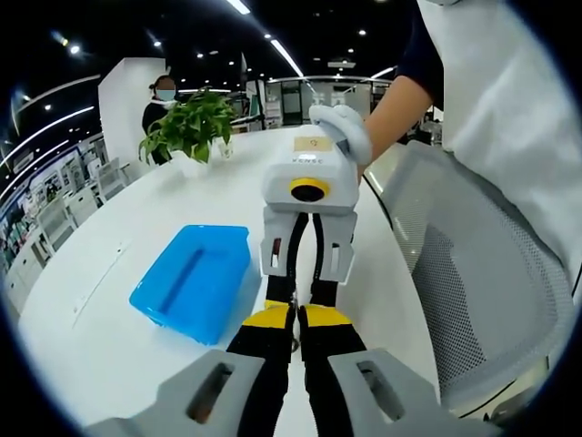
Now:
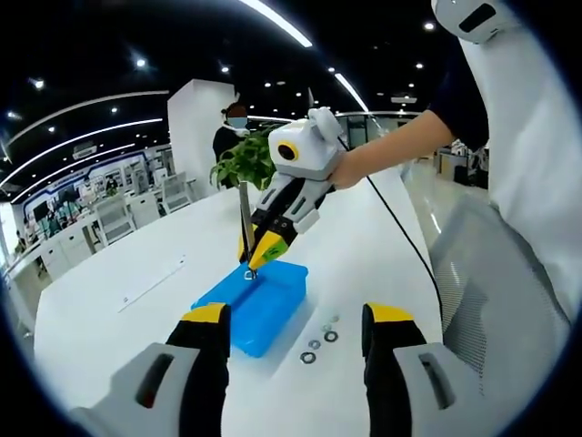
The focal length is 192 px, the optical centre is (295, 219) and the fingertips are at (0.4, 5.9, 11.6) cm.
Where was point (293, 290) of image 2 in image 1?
[235, 257]
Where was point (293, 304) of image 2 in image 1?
[238, 274]
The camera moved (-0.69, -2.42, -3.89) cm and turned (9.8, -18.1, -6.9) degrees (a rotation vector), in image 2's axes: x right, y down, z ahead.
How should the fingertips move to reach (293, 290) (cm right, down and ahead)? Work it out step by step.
Match in image 1: (235, 257)
Lens distortion: small
Corrected for the turn = (235, 257) rotated by (-9.8, 18.1, 6.9) degrees = (290, 286)
Parallax in y = 286 - 290 = -4 px, too small to triangulate
Depth by eye ≈ 27.3 cm
Right of the camera ≈ -0.3 cm
Down from the camera ≈ 10.7 cm
From the fingertips = (right, down, depth) - fingertips = (-0.3, 10.7, 27.3) - (0.4, 5.9, 11.6) = (-0.7, 4.8, 15.7) cm
Between the fingers? no
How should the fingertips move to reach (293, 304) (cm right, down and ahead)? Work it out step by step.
Match in image 1: (238, 274)
Lens distortion: small
Corrected for the turn = (238, 274) rotated by (-9.8, 18.1, 6.9) degrees = (290, 304)
Parallax in x = 290 - 293 = -3 px, too small to triangulate
Depth by eye ≈ 27.8 cm
Right of the camera ≈ -0.3 cm
Down from the camera ≈ 13.3 cm
From the fingertips = (right, down, depth) - fingertips = (-0.3, 13.3, 27.8) - (0.4, 5.9, 11.6) = (-0.7, 7.4, 16.2) cm
Between the fingers? no
